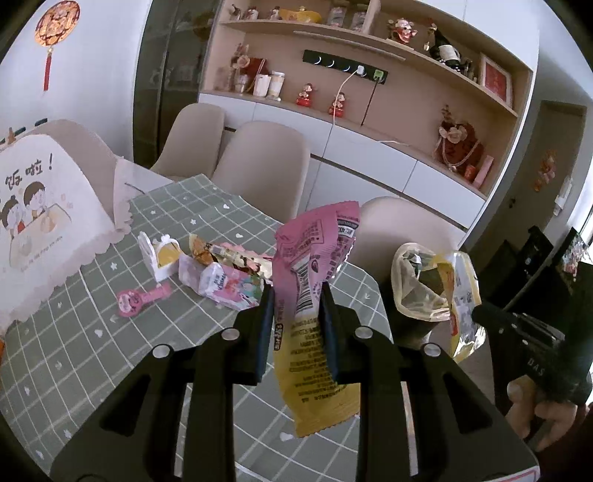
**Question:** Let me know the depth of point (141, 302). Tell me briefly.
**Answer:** In this image, the depth of point (141, 302) is roughly 266 millimeters.

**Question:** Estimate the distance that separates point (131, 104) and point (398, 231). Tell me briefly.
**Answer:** Measured point to point, point (131, 104) and point (398, 231) are 2101 millimeters apart.

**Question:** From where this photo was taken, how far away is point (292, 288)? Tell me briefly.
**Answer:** From the lens, point (292, 288) is about 110 millimeters away.

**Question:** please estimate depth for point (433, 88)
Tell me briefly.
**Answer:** Point (433, 88) is at a depth of 860 millimeters.

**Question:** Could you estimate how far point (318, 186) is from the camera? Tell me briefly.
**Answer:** The camera sees point (318, 186) at a depth of 1122 millimeters.

